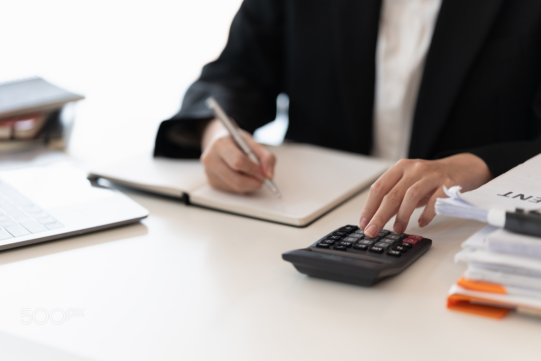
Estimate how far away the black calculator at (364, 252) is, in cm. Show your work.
Edge pixels: (282, 257), (431, 240)
Actual size ≈ 15.5 cm
Size in the image = sqrt((431 - 282)^2 + (257 - 240)^2) = 150 px
Focal length ≈ 1270 px
Distance from the camera = focal length * actual size / size in the image = 1270 * 15.5 / 150 = 131.2 cm
